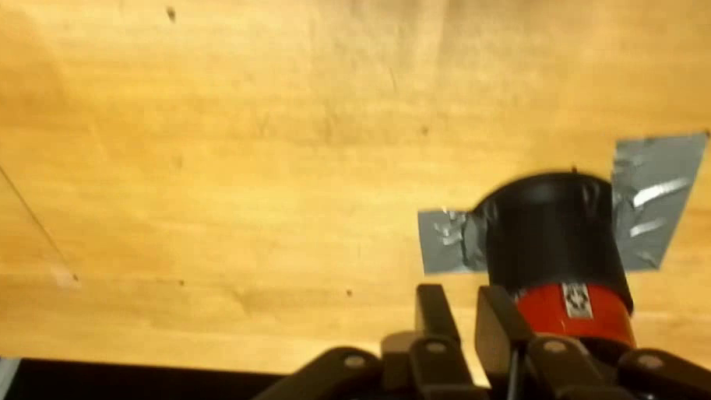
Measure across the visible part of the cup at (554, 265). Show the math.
Real size ~ 7.7 cm
Endpoints: (489, 278), (618, 253)
Size in the image = sqrt((618 - 489)**2 + (278 - 253)**2) = 131 px
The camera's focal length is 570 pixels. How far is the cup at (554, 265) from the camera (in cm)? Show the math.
Depth = focal length * real size / size in the image = 570 * 7.7 / 131 = 33.5 cm
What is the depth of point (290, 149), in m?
0.337
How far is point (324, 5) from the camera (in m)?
0.264
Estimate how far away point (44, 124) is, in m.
0.334
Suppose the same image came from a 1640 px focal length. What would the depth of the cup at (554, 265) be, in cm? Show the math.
Depth = focal length * real size / size in the image = 1640 * 7.7 / 131 = 96.4 cm
